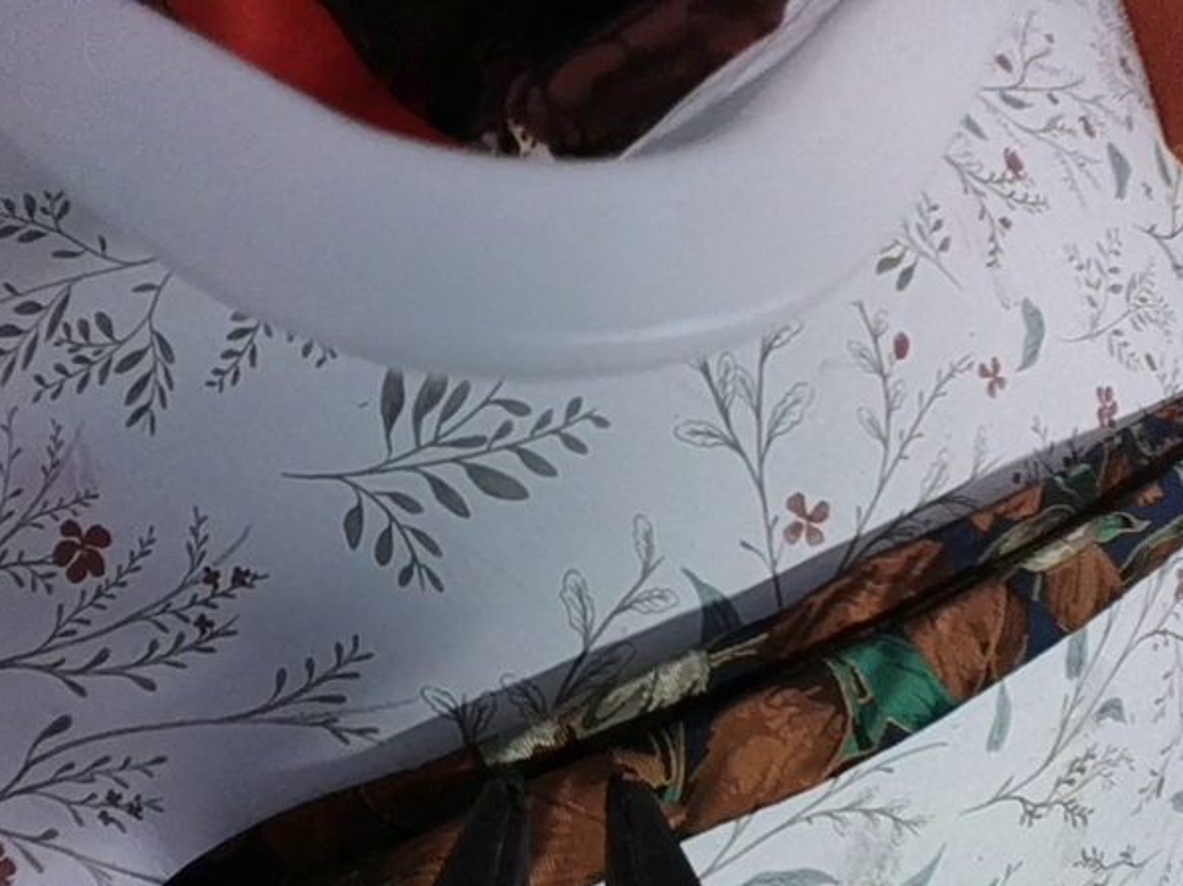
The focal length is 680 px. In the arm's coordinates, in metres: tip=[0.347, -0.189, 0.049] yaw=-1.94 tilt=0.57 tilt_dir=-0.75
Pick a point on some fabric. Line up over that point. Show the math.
Fabric: pixel (784, 701)
Spot straight below the gripper: (524, 731)
Gap right in the picture ≈ 0.054 m
Gap up in the picture ≈ 0.005 m
Picture right, in the arm's axes = (cos(yaw), sin(yaw)) = (cos(-1.94), sin(-1.94)) = (-0.361, -0.933)
Picture up, in the arm's axes = (-sin(yaw), cos(yaw)) = (0.933, -0.361)
Move = gap right × picture right + gap up × picture up = 0.054 × (-0.361, -0.933) + 0.005 × (0.933, -0.361) = (-0.015, -0.052) m
Target = tip + move = (0.347, -0.189) + (-0.015, -0.052) = (0.332, -0.241) m
Distance to move = √((-0.015)² + (-0.052)²) = 0.054 m
Lined up before moving (within 0.02 m)? 0.054 ≥ 0.02, so no
